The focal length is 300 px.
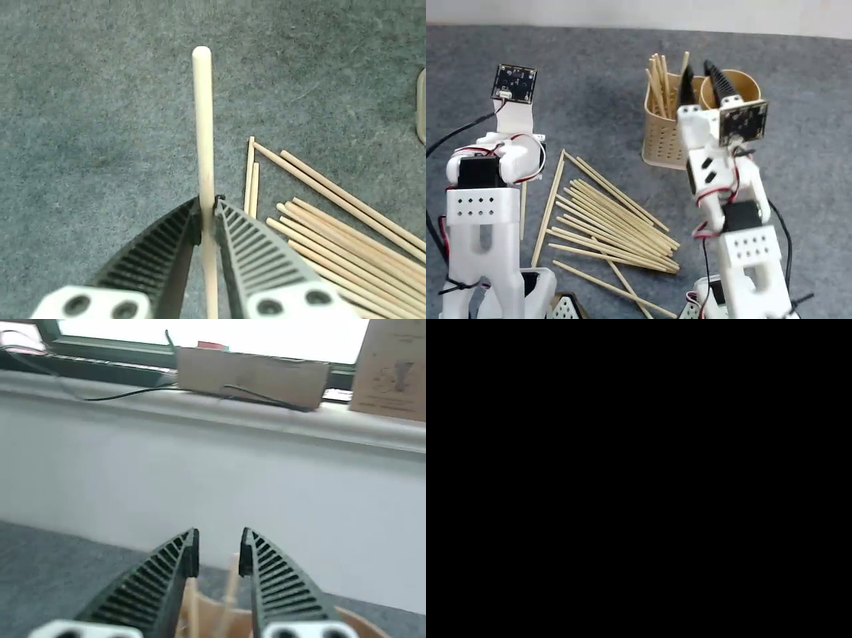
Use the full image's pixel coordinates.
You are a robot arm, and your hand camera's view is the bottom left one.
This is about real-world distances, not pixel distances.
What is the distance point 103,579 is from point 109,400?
0.843ft

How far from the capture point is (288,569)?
0.099m

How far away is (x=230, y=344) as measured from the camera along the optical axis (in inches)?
28.24

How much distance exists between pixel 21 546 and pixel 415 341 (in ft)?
2.079

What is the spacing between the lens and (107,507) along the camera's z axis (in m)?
0.502

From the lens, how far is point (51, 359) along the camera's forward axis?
1.299 feet

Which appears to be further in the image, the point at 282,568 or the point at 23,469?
the point at 23,469

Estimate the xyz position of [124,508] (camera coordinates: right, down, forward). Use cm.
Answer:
(-15.9, 4.8, 49.5)

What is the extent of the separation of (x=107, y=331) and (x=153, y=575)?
86.4cm

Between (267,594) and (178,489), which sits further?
(178,489)

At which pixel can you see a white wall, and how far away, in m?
[200,472], 0.441 m

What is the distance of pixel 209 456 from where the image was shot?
0.428m

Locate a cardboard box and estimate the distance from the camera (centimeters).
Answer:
(249,375), 34.7 centimeters

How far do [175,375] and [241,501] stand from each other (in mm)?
196

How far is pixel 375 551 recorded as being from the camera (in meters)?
0.418

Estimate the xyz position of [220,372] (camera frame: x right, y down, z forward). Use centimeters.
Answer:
(0.0, -12.7, 35.5)

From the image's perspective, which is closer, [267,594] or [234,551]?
[267,594]

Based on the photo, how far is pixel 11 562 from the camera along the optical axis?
0.451m

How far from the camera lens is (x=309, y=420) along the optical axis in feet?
1.133
